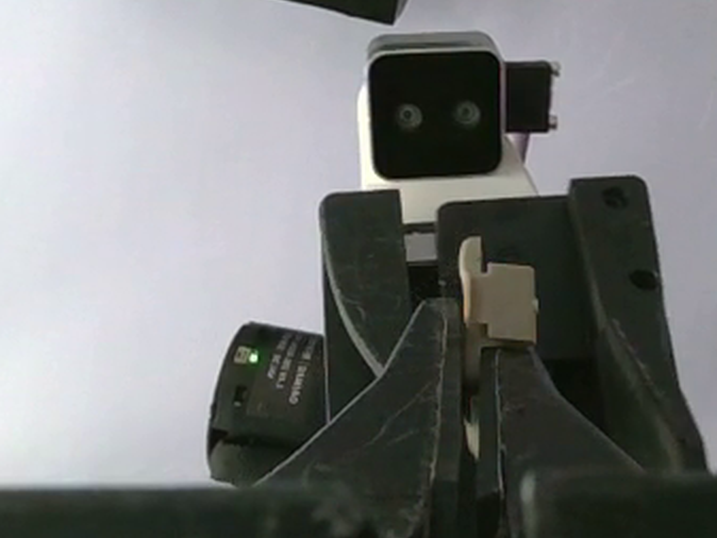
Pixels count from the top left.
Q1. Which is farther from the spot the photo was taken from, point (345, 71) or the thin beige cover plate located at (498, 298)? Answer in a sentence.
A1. Of point (345, 71) and the thin beige cover plate located at (498, 298), the more remote from the camera is point (345, 71).

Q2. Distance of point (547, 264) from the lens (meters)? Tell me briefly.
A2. The distance from the camera to point (547, 264) is 0.249 m.

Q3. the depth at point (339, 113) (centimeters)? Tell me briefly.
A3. Measured from the camera, point (339, 113) is 73.1 cm away.

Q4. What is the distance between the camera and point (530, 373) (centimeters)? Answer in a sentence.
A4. Relative to the camera, point (530, 373) sits at a depth of 11.1 cm.

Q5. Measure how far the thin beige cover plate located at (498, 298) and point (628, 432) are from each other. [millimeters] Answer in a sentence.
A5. As the crow flies, the thin beige cover plate located at (498, 298) to point (628, 432) is 67 mm.

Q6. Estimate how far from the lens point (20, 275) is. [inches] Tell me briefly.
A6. Measured from the camera, point (20, 275) is 31.9 in away.

